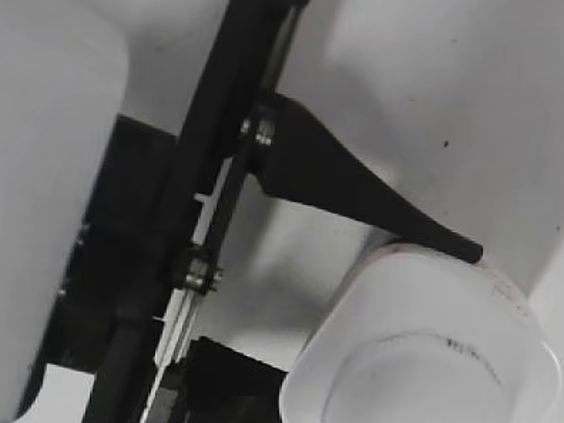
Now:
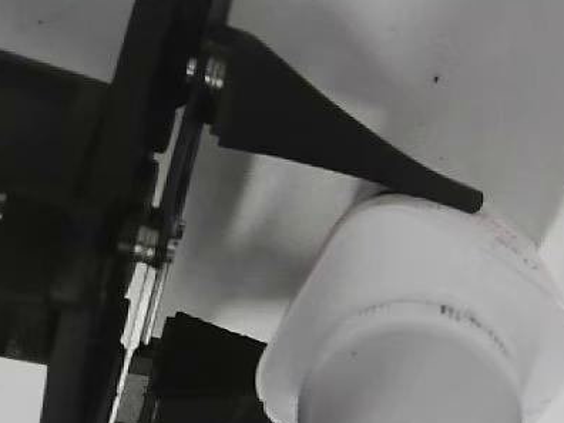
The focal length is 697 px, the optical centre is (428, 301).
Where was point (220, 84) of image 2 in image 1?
[268, 142]
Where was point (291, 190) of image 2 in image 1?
[309, 233]
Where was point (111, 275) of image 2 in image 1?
[163, 298]
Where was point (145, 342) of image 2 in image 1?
[176, 361]
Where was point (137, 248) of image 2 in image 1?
[188, 277]
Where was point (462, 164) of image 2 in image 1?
[463, 220]
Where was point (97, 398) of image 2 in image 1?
[130, 408]
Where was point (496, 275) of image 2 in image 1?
[493, 318]
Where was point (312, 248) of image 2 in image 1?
[324, 286]
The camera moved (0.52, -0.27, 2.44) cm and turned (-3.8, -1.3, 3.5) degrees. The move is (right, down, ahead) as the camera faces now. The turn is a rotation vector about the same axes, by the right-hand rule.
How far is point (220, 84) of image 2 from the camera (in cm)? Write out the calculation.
Same point in image 1: (268, 142)
Lens distortion: small
Without the rotation = (268, 142) rotated by (3.8, 1.3, -3.5) degrees = (271, 103)
Disparity in x = 271 − 220 = 51 px
Pixels from centre = 271 − 428 = -157 px
Depth = (focal length × move right − pixels from centre × move ahead) / disparity = (697 × 0.52 − (-157) × 2.44) / 51 = (362.44 − (-383.08)) / 51 = 745.52 / 51 = 14.6 cm
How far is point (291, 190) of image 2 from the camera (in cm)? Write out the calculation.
Same point in image 1: (309, 233)
Lens distortion: small
Without the rotation = (309, 233) rotated by (3.8, 1.3, -3.5) degrees = (319, 193)
Disparity in x = 319 − 291 = 28 px
Pixels from centre = 319 − 428 = -109 px
Depth = (focal length × move right − pixels from centre × move ahead) / disparity = (697 × 0.52 − (-109) × 2.44) / 28 = (362.44 − (-265.96)) / 28 = 628.4 / 28 = 22.4 cm
